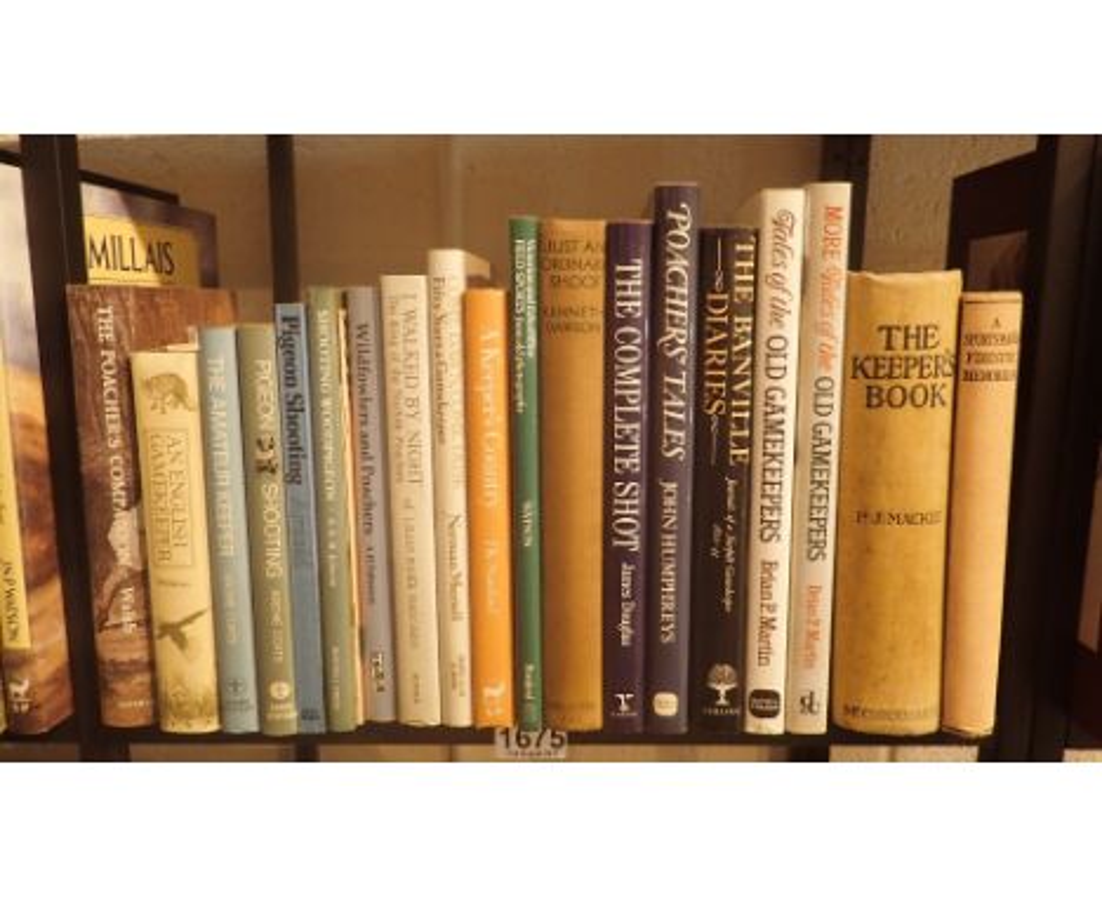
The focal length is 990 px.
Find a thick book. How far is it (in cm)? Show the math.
Location: (818, 457)
Edges: (804, 730), (827, 184)
Apparent size = sqrt((827 - 804)^2 + (730 - 184)^2) = 546 px
Physical size: about 24.0 cm
Distance = focal length * physical size / apparent size = 990 * 24.0 / 546 = 43.5 cm
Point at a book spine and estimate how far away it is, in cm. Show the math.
Location: (672, 457)
Edges: (667, 730), (676, 184)
Apparent size = sqrt((676 - 667)^2 + (730 - 184)^2) = 546 px
Physical size: about 24.0 cm
Distance = focal length * physical size / apparent size = 990 * 24.0 / 546 = 43.5 cm
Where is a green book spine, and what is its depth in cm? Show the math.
Location: (528, 467)
Edges: (523, 217), (528, 726)
Apparent size = sqrt((528 - 523)^2 + (726 - 217)^2) = 509 px
Physical size: about 22.4 cm
Distance = focal length * physical size / apparent size = 990 * 22.4 / 509 = 43.6 cm
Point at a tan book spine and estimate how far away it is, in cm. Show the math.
Location: (573, 464)
Edges: (573, 224), (573, 728)
Apparent size = 728 - 224 = 504 px
Physical size: about 22.2 cm
Distance = focal length * physical size / apparent size = 990 * 22.2 / 504 = 43.6 cm
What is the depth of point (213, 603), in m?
0.448
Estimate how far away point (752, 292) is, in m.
0.425
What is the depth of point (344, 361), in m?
0.438
